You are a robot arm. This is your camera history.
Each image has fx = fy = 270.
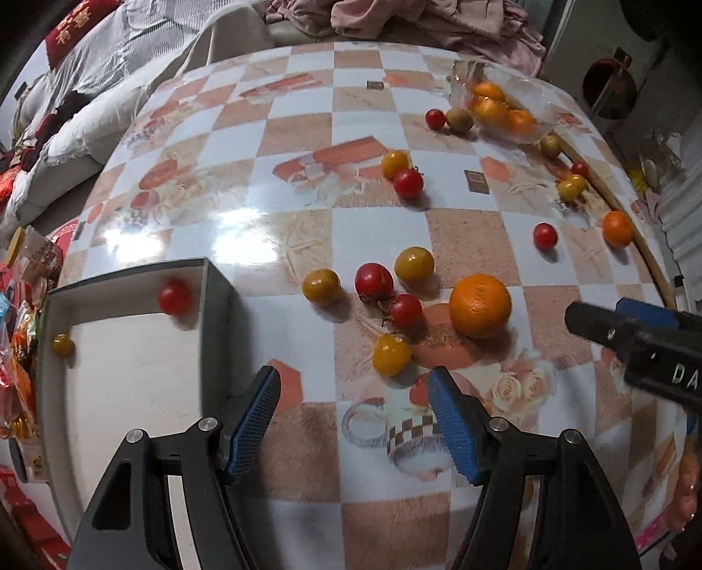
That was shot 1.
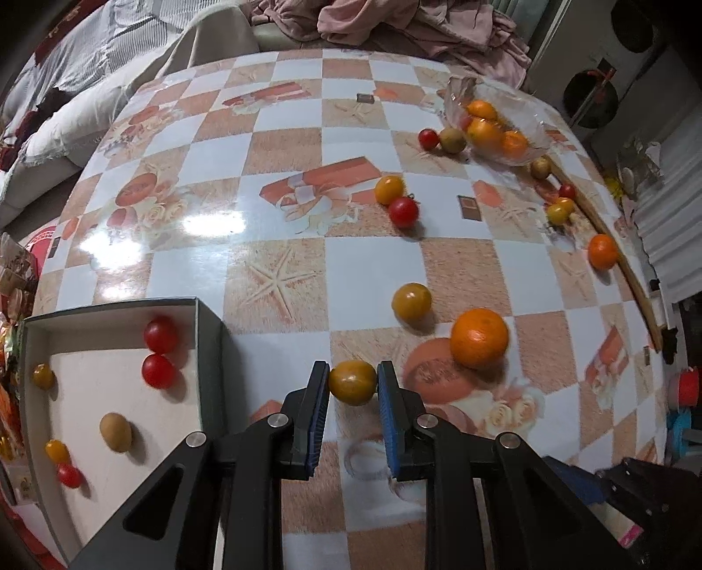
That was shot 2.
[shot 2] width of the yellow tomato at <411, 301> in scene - 0.9 in
